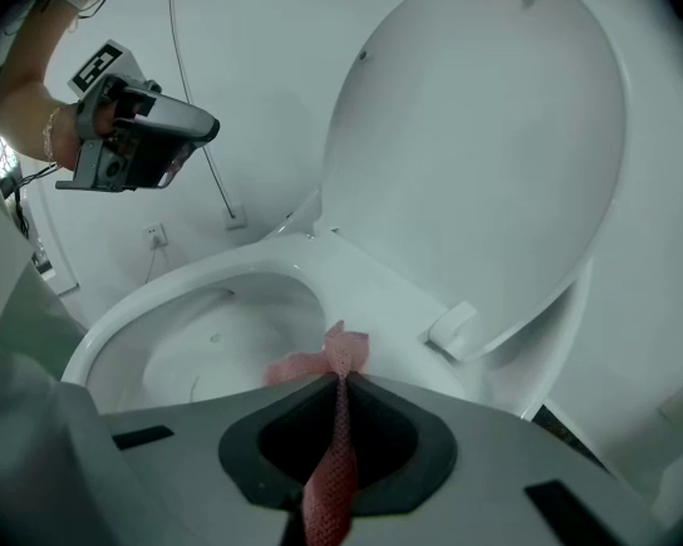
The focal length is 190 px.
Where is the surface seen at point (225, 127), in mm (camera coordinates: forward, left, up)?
(558, 436, 554)

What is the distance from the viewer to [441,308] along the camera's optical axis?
14.3cm

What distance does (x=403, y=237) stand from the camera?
0.658 feet

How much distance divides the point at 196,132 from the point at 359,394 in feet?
0.822

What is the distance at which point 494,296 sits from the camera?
0.367 ft

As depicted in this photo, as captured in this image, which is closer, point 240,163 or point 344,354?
point 344,354

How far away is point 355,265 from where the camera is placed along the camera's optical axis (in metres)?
0.221

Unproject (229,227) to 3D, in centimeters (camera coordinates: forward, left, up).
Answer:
(72.4, 46.9, 19.2)

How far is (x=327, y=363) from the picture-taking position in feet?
0.369

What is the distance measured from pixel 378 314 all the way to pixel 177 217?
861 millimetres

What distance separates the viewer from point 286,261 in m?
0.266

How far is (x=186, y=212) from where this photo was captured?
2.038ft

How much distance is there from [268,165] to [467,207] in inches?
30.97

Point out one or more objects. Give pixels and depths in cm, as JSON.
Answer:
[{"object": "pink cloth", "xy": [323, 360], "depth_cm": 11.4}]

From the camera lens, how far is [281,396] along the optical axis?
0.074 meters

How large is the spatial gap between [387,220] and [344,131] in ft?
0.597

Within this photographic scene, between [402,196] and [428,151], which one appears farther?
[402,196]

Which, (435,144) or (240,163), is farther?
(240,163)
